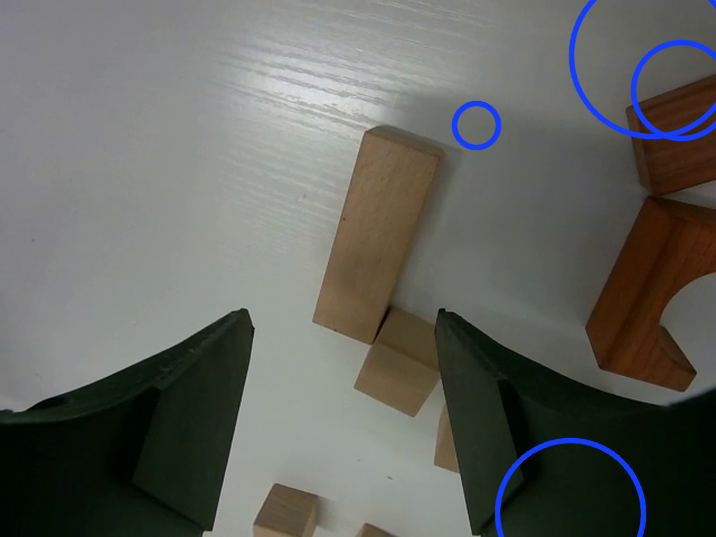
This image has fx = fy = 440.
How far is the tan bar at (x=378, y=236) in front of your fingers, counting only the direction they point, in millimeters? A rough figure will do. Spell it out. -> forty millimetres
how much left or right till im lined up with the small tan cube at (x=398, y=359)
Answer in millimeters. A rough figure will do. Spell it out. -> right twenty-two millimetres
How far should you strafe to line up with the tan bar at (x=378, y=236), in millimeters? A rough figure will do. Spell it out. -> right fourteen millimetres
